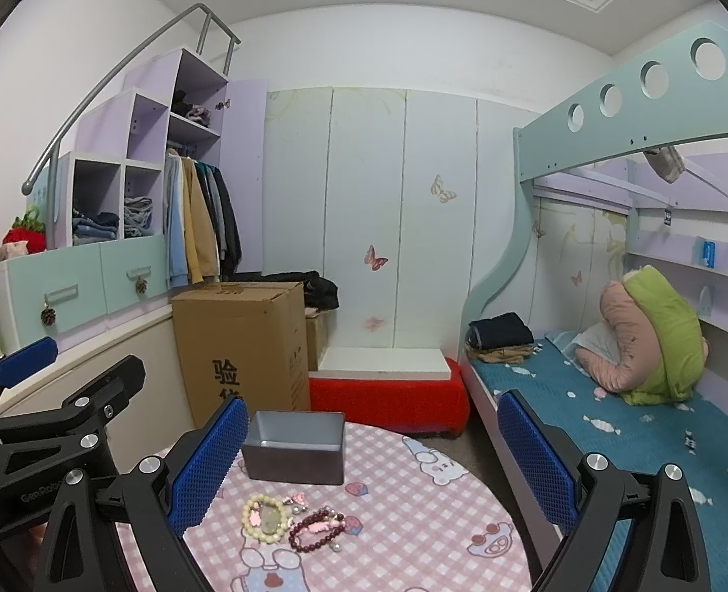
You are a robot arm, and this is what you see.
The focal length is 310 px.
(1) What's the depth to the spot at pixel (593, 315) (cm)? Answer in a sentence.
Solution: Seen from the camera, the spot at pixel (593, 315) lies at a depth of 162 cm.
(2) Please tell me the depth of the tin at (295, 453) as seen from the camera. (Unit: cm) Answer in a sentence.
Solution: Relative to the camera, the tin at (295, 453) sits at a depth of 37 cm.
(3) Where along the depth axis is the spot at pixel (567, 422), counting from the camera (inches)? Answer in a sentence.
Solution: The spot at pixel (567, 422) sits 35 in from the camera.
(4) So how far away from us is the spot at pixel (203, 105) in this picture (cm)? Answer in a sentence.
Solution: From the viewpoint of this photo, the spot at pixel (203, 105) is 142 cm away.
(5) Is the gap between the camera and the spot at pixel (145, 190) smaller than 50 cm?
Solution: no
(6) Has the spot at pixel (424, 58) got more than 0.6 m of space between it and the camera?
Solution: yes
